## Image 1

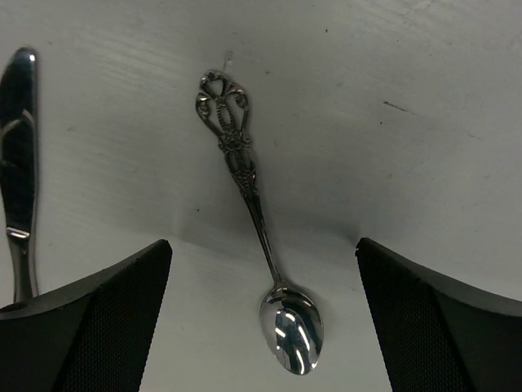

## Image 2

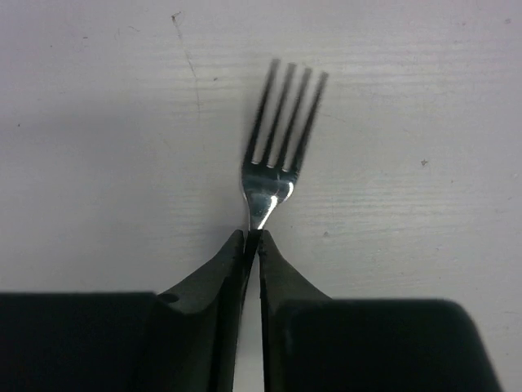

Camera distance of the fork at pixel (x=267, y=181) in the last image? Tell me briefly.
I'd say 14.2 centimetres.
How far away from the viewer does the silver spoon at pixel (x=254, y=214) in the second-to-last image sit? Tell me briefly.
14.3 centimetres from the camera.
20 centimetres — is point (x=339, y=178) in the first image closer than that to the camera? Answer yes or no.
Yes.
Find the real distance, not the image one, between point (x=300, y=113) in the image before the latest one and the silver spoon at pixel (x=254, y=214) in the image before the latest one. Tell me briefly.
Straight line: 4.9 centimetres.
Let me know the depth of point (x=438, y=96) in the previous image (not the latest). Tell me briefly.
11.3 centimetres from the camera.
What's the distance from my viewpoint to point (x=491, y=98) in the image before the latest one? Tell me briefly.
Depth: 11.2 centimetres.
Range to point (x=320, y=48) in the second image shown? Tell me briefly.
12.9 centimetres, roughly.
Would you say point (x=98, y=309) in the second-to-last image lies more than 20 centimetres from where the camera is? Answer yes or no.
No.
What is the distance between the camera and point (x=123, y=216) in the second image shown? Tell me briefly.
Depth: 14.7 centimetres.
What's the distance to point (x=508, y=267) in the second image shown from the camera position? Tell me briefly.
It's 15.8 centimetres away.
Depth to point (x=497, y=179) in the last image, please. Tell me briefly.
It's roughly 14.6 centimetres from the lens.
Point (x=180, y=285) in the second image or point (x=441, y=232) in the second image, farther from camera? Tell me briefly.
Point (x=441, y=232) in the second image is more distant.
